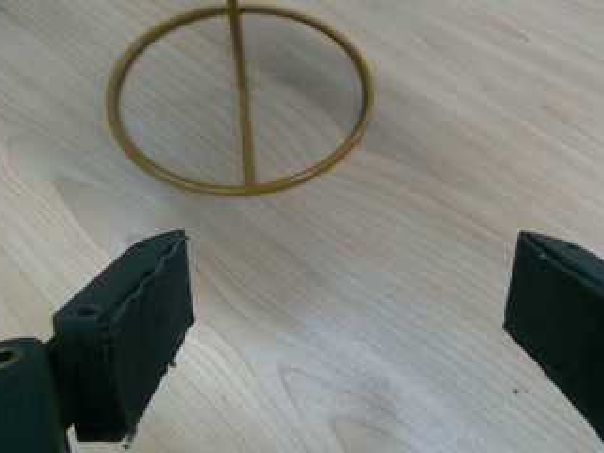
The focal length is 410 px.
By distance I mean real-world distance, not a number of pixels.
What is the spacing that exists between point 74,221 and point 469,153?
0.21 meters

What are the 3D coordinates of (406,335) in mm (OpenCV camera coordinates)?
(47, 49, 182)

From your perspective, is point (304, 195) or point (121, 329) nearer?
point (121, 329)

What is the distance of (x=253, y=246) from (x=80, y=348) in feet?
0.46

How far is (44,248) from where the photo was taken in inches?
7.82

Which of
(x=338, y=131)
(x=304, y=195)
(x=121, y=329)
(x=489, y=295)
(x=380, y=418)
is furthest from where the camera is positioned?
(x=338, y=131)

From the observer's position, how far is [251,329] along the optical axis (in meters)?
0.18

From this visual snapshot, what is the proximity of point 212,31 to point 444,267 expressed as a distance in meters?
0.22

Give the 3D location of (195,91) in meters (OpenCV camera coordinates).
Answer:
(-0.065, -0.082, 0.251)

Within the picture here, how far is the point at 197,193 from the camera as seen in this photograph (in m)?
0.22

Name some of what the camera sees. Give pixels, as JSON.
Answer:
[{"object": "ring", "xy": [244, 189]}]

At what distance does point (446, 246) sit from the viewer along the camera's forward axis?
0.668 ft

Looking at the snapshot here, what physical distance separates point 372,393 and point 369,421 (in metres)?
0.01

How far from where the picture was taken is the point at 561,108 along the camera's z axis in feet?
0.83

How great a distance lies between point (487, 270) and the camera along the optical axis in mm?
198

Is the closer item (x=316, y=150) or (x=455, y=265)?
(x=455, y=265)

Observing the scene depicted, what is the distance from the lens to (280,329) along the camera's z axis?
18.2 cm

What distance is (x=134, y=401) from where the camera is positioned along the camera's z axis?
71 millimetres
